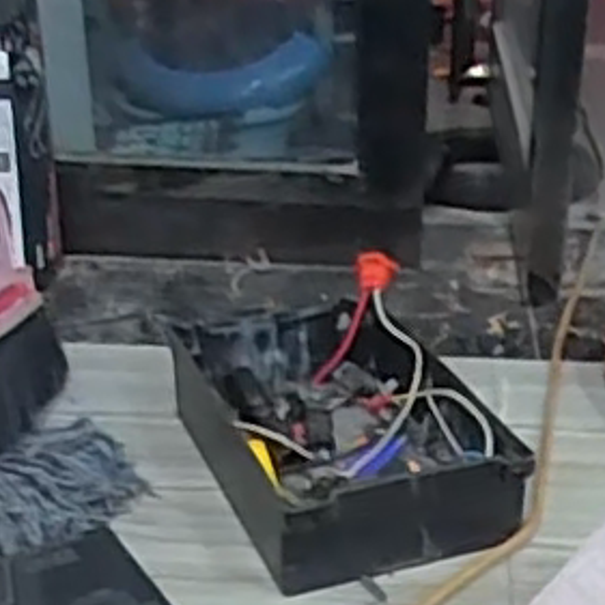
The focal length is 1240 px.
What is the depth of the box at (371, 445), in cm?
107.1
